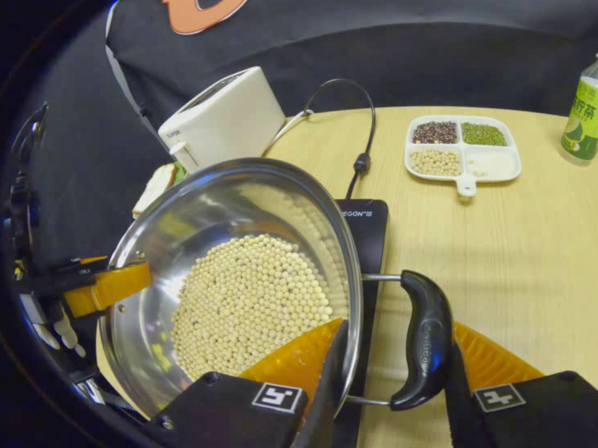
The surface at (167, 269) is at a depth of 10.6in.
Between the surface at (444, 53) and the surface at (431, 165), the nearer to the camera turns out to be the surface at (431, 165).
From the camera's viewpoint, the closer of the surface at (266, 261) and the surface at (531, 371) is the surface at (531, 371).
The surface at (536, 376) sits 1.9in from the camera.
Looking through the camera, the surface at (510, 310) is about 5.6in away.
